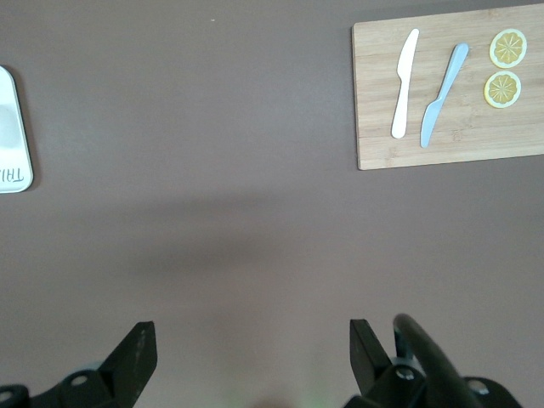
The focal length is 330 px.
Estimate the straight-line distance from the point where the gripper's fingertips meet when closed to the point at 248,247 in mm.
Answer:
446

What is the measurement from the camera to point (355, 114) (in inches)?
22.19

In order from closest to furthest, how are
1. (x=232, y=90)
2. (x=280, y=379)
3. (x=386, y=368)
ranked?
(x=386, y=368) < (x=232, y=90) < (x=280, y=379)

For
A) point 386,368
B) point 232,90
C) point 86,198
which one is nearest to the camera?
point 386,368

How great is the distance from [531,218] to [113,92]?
777 mm

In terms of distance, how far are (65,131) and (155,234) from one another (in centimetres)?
24.1

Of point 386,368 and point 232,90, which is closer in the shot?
point 386,368

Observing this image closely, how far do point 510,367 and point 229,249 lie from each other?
1.969ft

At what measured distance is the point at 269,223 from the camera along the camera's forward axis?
0.600 meters

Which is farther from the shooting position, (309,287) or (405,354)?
(309,287)

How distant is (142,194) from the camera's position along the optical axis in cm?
59.5

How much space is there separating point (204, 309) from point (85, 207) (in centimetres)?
29.1

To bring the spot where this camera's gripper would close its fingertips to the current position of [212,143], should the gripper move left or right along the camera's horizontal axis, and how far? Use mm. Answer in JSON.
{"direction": "left", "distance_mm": 98}

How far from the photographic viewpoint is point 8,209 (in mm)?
604

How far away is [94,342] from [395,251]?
2.004ft

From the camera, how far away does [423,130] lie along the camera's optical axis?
0.562 meters

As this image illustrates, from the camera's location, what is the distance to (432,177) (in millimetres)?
580

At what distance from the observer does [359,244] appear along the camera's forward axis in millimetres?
604

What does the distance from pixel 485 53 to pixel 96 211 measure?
2.393ft

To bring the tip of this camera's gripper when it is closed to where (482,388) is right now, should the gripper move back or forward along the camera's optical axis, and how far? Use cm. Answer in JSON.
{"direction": "back", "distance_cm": 7.0}

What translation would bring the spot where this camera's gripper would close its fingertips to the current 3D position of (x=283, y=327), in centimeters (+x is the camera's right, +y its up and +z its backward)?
(2.9, -17.7, -47.1)

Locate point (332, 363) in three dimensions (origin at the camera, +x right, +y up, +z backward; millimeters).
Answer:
(116, -312, -646)

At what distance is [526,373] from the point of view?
64.5 cm

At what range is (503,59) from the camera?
0.541m

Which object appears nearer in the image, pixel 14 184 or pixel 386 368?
pixel 386 368

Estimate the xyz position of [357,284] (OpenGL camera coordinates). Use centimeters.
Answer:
(15.6, -14.8, -61.7)

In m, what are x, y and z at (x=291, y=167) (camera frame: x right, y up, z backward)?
(0.031, 0.066, -0.582)
